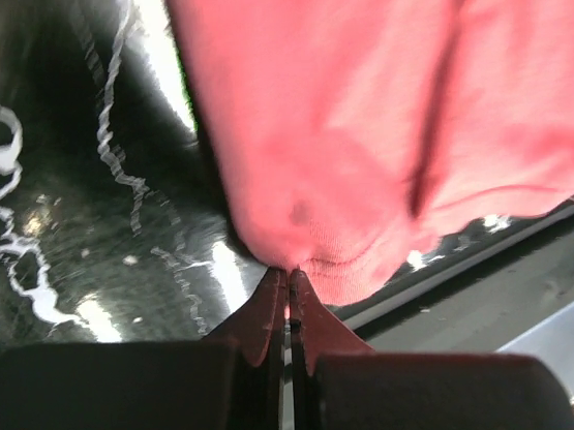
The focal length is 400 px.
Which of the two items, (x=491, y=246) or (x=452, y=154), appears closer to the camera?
(x=452, y=154)

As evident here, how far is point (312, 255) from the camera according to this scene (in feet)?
0.542

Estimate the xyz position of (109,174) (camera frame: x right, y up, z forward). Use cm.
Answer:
(-5.5, 1.3, 12.6)

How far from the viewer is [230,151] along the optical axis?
0.445 feet

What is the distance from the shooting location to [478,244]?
0.855 feet

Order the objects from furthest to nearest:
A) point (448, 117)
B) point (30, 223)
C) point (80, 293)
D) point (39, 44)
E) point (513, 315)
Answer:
point (513, 315) → point (448, 117) → point (80, 293) → point (30, 223) → point (39, 44)

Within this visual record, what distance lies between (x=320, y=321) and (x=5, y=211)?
0.097 metres

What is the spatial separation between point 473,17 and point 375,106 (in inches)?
1.92

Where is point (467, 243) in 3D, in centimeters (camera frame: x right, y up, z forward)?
(11.4, -1.8, 25.0)

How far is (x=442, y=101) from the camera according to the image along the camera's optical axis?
0.537 feet

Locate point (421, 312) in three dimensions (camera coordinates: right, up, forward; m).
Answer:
(0.090, -0.066, 0.267)

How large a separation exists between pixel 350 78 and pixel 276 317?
9.0cm

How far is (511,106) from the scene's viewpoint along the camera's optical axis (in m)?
0.178

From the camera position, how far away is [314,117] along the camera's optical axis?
145 millimetres

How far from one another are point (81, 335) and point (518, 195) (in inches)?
8.43

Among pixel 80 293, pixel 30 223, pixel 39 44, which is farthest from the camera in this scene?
pixel 80 293

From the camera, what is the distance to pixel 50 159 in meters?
0.116

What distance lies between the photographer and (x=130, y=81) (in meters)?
0.115

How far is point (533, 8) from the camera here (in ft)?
0.522

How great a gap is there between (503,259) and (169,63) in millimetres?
269

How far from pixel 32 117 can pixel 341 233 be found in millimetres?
112

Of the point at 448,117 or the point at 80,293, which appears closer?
the point at 80,293
